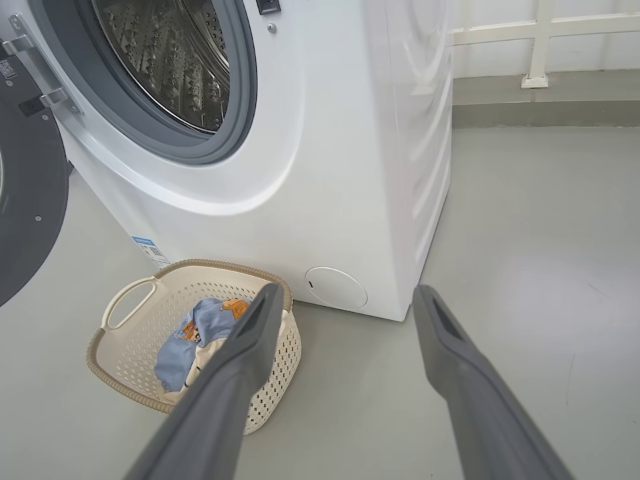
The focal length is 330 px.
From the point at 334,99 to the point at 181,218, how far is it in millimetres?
378

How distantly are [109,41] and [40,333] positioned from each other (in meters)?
0.656

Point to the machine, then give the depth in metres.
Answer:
(338, 167), 0.360 metres

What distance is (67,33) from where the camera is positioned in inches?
17.33

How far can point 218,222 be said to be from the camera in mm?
537

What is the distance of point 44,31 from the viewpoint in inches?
16.92

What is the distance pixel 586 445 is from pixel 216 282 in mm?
565

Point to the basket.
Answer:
(132,334)

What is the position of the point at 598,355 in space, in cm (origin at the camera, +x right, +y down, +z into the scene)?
(37.4, 15.6, 41.9)

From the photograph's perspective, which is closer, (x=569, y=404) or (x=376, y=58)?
(x=376, y=58)

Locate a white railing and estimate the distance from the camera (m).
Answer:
[538,40], 0.838 m

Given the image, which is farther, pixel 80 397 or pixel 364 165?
pixel 80 397

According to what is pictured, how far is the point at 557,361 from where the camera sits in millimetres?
428

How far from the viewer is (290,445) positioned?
0.444m

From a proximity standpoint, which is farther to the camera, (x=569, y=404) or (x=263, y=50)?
(x=569, y=404)

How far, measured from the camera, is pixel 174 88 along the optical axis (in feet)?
1.754

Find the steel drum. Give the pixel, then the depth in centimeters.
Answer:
[171,59], 52.8 centimeters

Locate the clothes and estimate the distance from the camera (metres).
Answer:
(191, 334), 0.519 metres

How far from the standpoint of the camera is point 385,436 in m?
0.420

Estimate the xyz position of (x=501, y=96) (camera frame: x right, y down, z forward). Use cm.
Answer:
(52.0, -41.4, 91.7)

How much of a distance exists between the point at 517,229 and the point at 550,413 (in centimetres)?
35.3

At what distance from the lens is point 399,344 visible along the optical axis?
513 millimetres
